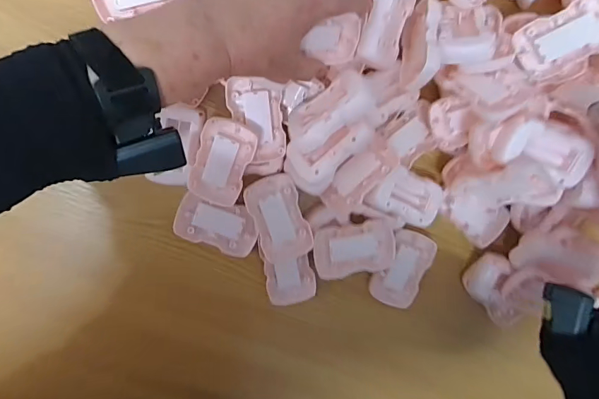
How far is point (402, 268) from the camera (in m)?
0.461
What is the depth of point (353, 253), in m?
0.431
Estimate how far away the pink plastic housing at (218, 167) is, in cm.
40.2
